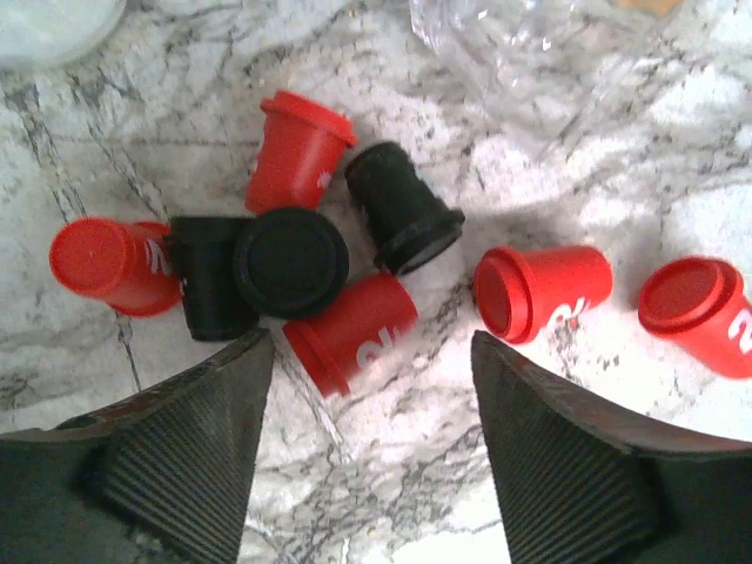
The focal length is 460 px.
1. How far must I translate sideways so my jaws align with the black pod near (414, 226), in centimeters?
1.9 to the right
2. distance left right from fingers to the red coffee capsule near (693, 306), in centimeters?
11.7 to the right
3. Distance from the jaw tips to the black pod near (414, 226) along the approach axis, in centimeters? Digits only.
3.1
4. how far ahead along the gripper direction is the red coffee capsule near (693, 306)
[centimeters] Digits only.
1.4
